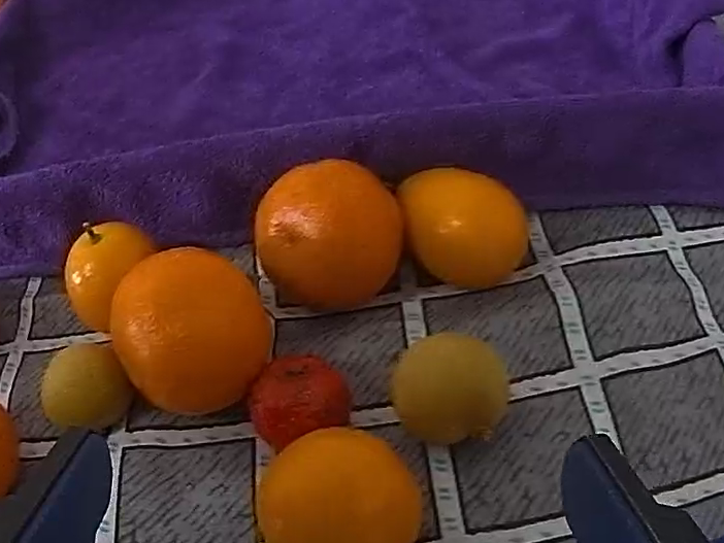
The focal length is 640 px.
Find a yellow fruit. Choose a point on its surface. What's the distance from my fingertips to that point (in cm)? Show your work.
Where the fingertips would meet: at (340, 443), depth ≈ 12.9 cm
Yellow fruit: at (452, 381), depth ≈ 14.0 cm
Forward = object depth − fingertip depth = 14.0 − 12.9 = 1.1 cm
Right of the fingertips ≈ 2.5 cm
Down from the fingertips ≈ -1.1 cm
Distance = √(forward² + right² + down²) = √(1.1² + 2.5² + (-1.1)²) = 2.9 cm
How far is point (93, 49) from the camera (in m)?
0.316
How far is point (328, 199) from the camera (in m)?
0.166
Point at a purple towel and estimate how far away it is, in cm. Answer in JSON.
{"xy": [526, 41], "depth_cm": 25.4}
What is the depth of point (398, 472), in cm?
12.4
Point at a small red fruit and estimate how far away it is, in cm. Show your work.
Pixel: (297, 395)
Edges: (251, 414), (344, 378)
Size in pixels = √((344 − 251)² + (414 − 378)²) = 100 px
True size ≈ 2.3 cm
Distance from the camera = focal length × true size / size in pixels = 640 × 2.3 / 100 = 14.7 cm
